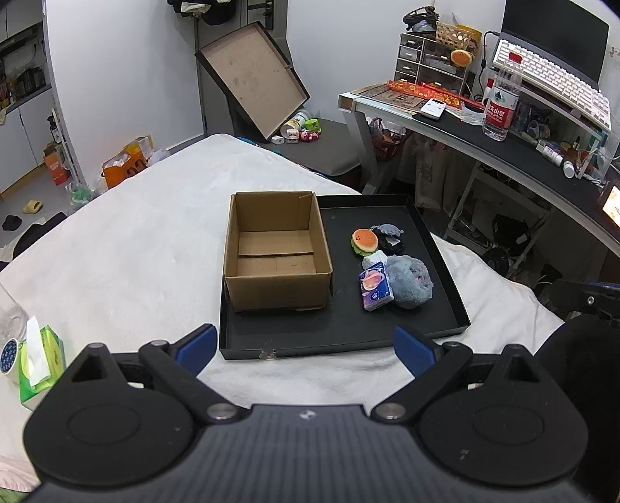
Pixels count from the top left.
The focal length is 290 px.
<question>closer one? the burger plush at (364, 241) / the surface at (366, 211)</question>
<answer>The burger plush at (364, 241).</answer>
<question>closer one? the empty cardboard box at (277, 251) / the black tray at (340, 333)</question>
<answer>The black tray.</answer>
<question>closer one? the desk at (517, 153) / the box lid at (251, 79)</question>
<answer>The desk.</answer>
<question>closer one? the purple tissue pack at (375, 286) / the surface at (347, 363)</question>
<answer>The surface at (347, 363).</answer>
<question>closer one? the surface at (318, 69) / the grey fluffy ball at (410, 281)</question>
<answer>The grey fluffy ball at (410, 281).</answer>
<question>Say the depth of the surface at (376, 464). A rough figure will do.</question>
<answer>Approx. 0.04 meters.</answer>
